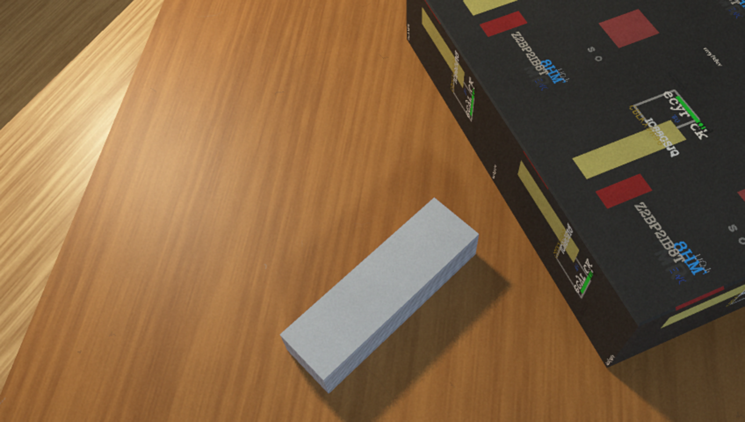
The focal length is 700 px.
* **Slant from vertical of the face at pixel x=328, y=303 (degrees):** 90
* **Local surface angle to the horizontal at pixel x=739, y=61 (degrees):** 0
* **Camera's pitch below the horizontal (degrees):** 60
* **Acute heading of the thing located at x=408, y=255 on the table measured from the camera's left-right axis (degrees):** 44
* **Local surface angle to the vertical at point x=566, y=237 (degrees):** 0
